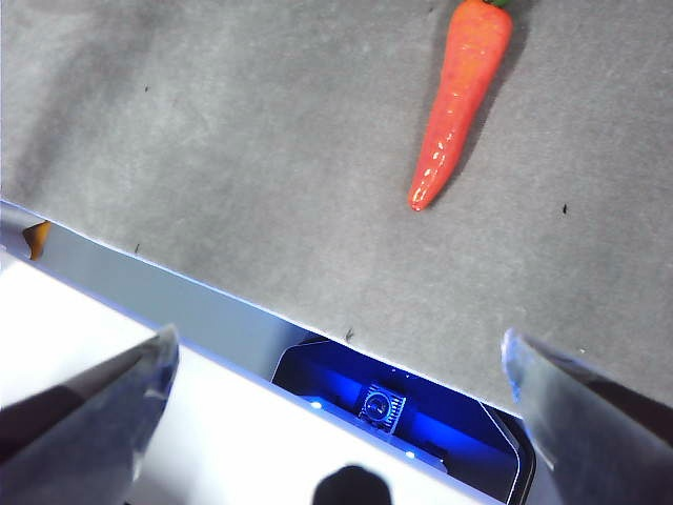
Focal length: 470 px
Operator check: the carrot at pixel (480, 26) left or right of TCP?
right

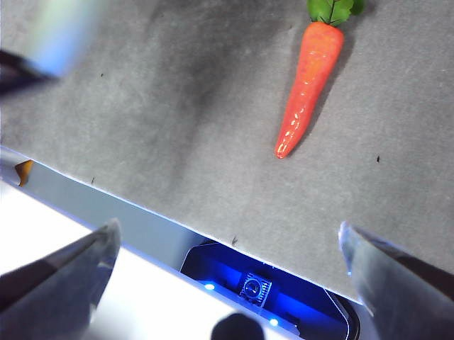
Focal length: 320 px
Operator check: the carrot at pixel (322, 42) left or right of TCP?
right

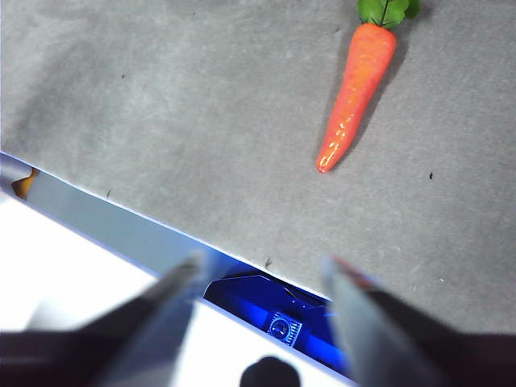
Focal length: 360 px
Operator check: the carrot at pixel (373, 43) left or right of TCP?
right

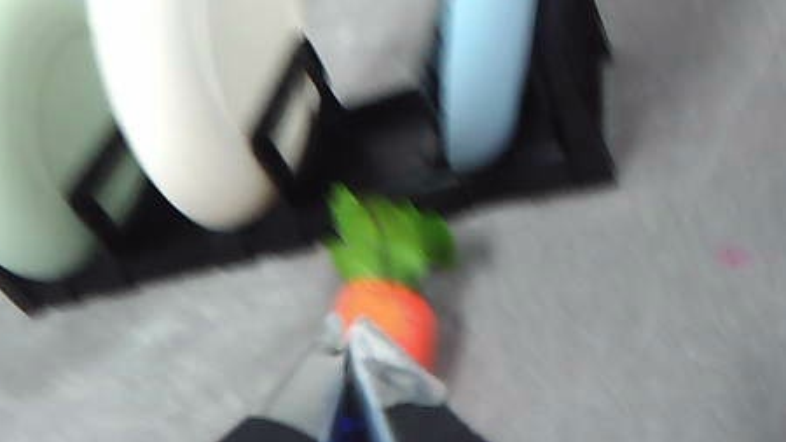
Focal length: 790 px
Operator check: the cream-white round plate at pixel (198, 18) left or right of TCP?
left

